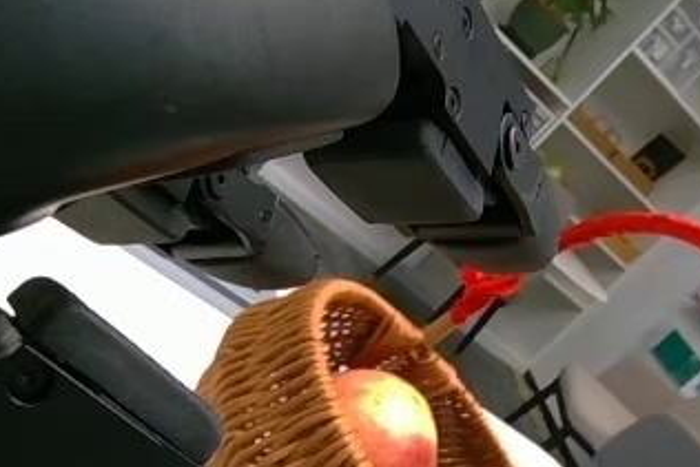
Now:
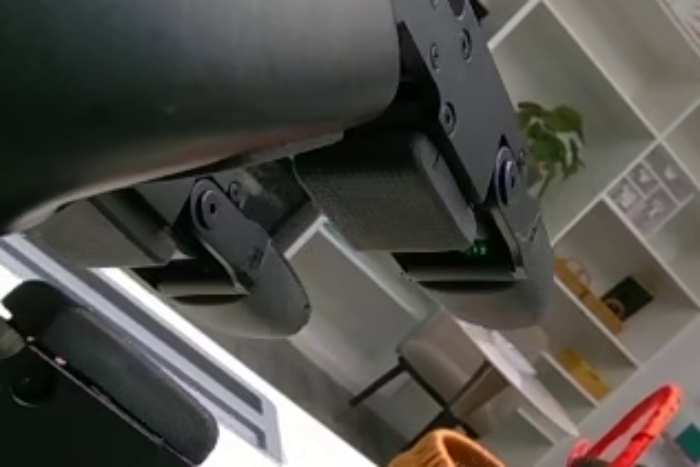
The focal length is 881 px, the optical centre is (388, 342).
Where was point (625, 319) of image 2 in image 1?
[656, 180]
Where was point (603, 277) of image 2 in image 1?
[633, 136]
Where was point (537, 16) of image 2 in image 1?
out of view
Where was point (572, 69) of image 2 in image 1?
out of view
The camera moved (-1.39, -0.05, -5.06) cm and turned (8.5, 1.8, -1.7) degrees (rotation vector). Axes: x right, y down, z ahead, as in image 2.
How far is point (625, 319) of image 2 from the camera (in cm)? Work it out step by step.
Same point in image 1: (656, 180)
Lens distortion: small
Corrected for the turn = (656, 180) rotated by (-8.5, -1.8, 1.7) degrees = (625, 321)
Shift in y = 321 - 319 = 2 px, too small to triangulate
Estimated depth ≈ 436.0 cm
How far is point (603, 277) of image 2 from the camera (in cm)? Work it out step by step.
Same point in image 1: (633, 136)
Lens distortion: small
Corrected for the turn = (633, 136) rotated by (-8.5, -1.8, 1.7) degrees = (602, 278)
Shift in x = 602 - 603 = -1 px, too small to triangulate
Estimated depth ≈ 425.5 cm
